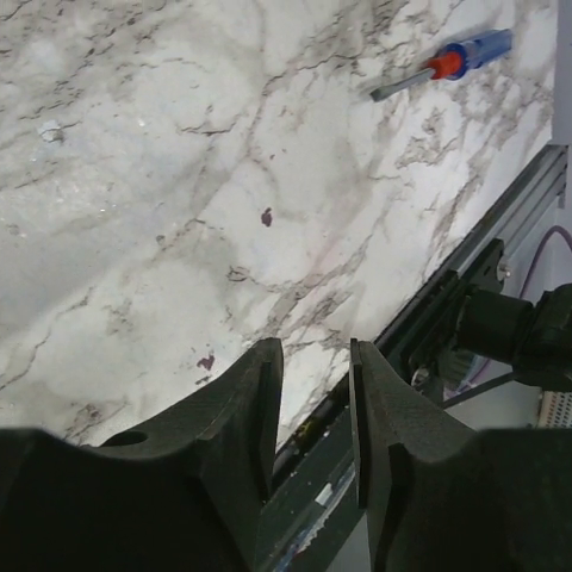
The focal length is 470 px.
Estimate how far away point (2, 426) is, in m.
0.17
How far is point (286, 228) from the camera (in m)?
0.25
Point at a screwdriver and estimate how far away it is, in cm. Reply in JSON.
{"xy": [468, 54], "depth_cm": 31.9}
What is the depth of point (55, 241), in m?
0.17
